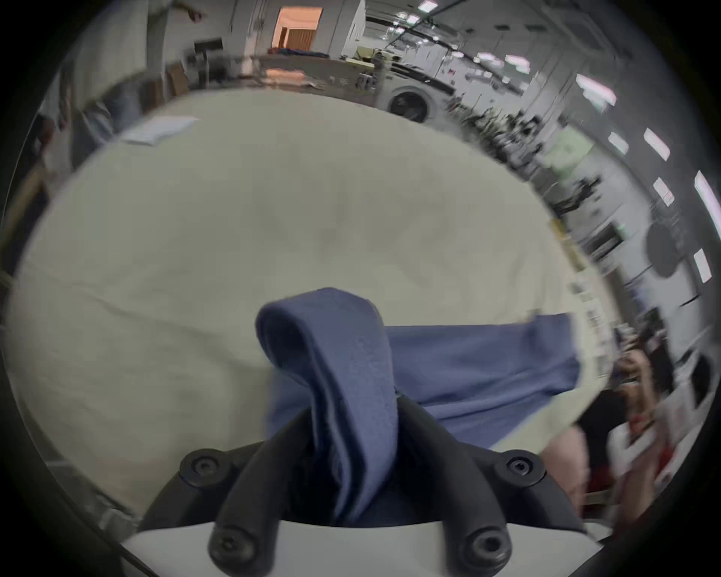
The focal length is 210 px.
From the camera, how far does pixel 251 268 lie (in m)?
0.191

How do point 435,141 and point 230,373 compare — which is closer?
point 230,373

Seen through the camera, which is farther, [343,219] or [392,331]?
[343,219]

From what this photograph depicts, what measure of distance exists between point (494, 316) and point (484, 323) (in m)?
0.032

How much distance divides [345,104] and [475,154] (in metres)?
0.595

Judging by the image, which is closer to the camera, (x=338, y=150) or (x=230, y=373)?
(x=230, y=373)

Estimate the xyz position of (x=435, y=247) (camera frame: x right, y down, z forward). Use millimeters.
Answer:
(110, -61, 299)

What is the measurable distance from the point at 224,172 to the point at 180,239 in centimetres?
13.7

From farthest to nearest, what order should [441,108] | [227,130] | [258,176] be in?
[441,108] > [227,130] > [258,176]

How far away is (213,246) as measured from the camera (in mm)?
186

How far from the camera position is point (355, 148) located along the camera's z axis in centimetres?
38.2

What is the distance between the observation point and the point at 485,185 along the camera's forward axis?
0.540 meters

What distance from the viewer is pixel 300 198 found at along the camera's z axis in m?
0.259

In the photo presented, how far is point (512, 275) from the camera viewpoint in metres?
0.348

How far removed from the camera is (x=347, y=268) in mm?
229

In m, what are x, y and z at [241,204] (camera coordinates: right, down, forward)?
(-0.149, -0.106, 0.225)

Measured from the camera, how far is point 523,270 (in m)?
0.376

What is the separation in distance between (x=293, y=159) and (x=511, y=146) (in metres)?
5.276

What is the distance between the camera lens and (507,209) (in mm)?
509

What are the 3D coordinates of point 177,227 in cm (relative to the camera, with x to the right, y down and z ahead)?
(-21.4, -7.1, 17.9)

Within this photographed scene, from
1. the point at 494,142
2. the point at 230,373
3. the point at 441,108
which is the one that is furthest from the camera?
the point at 494,142

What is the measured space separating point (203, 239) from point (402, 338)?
0.237 metres

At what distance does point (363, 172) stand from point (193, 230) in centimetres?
28.2
